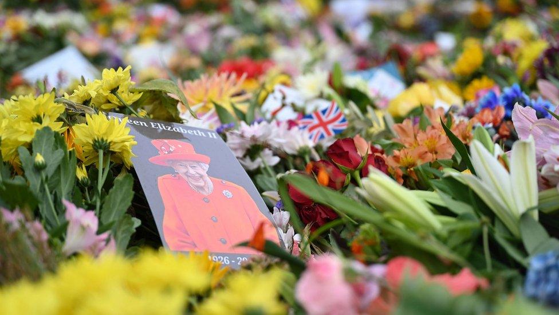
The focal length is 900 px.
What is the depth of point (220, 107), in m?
1.355
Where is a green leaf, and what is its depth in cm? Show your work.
Position in the image: (367, 217)
Endpoints: (282, 177), (467, 263)
Apparent span = √((467 - 282)² + (263 - 177)²) = 204 px
Actual span ≈ 19.8 cm
Distance = focal length × actual span / apparent span = 900 × 19.8 / 204 = 87.4 cm
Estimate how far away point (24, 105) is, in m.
0.944
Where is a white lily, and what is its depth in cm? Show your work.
Position in the image: (505, 182)
Endpoints: (476, 140), (519, 235)
Apparent span = √((519 - 476)² + (235 - 140)²) = 104 px
Actual span ≈ 10.1 cm
Distance = focal length × actual span / apparent span = 900 × 10.1 / 104 = 87.4 cm
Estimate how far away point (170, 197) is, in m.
0.975
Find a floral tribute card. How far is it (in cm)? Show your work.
Position in the image: (198, 191)
Endpoints: (112, 113), (253, 254)
Apparent span = √((253 - 112)² + (254 - 113)²) = 199 px
Actual span ≈ 22.5 cm
Distance = focal length × actual span / apparent span = 900 × 22.5 / 199 = 101.8 cm
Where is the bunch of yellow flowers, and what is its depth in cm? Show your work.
Position in the image: (107, 90)
Endpoints: (68, 98), (133, 84)
Apparent span = √((133 - 68)² + (98 - 84)²) = 66 px
Actual span ≈ 7.9 cm
Distance = focal length × actual span / apparent span = 900 × 7.9 / 66 = 107.7 cm
